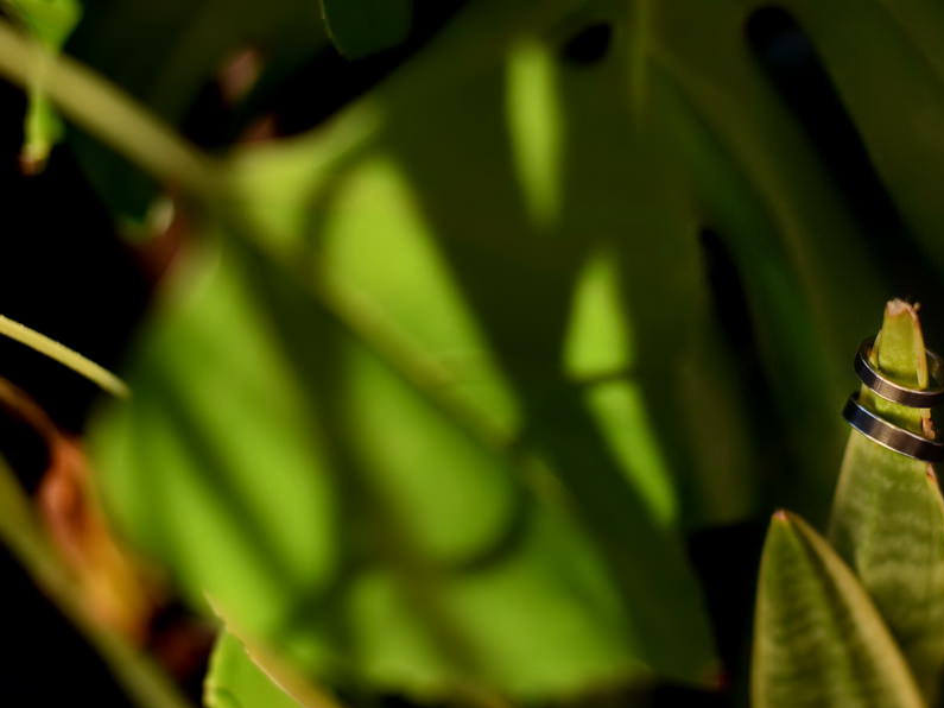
| far object the point at (309, 236) vs the silver ring @ (900, 390) | the point at (309, 236) |
| estimated depth of the green leaf @ (378, 514) | 370 mm |
| the wedding ring @ (893, 434) depth estimate | 277 mm |
| the snake plant leaf @ (899, 513) depth value | 296 mm |
| viewer distance to the point at (640, 121) | 355 mm |
| the point at (827, 368) distance from viewpoint | 341 mm |
| the point at (804, 76) camera distance | 377 mm |
